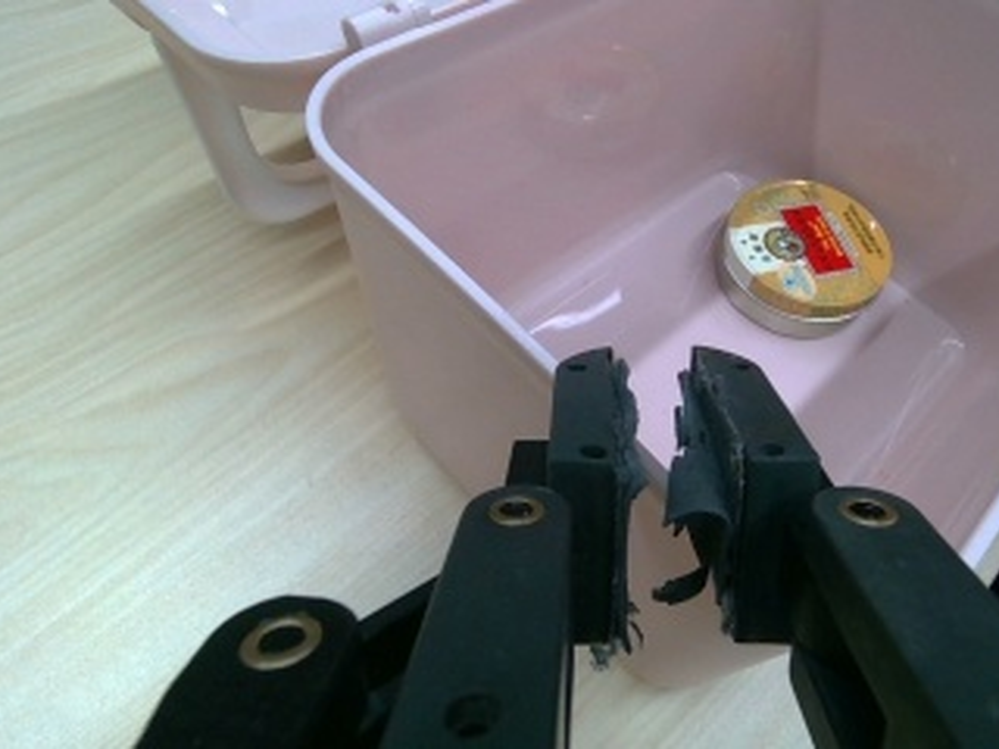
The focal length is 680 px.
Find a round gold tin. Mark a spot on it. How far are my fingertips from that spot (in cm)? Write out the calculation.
Where the fingertips would meet: at (653, 419), depth ≈ 11.4 cm
Round gold tin: at (803, 241), depth ≈ 28.1 cm
Ahead = object depth − fingertip depth = 28.1 − 11.4 = 16.7 cm
Right of the fingertips ≈ 7.7 cm
Down from the fingertips ≈ -6.3 cm
Distance = √(ahead² + right² + down²) = √(16.7² + 7.7² + (-6.3)²) = 19.4 cm
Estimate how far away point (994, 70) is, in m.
0.231
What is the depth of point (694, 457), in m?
0.092
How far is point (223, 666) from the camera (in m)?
0.055
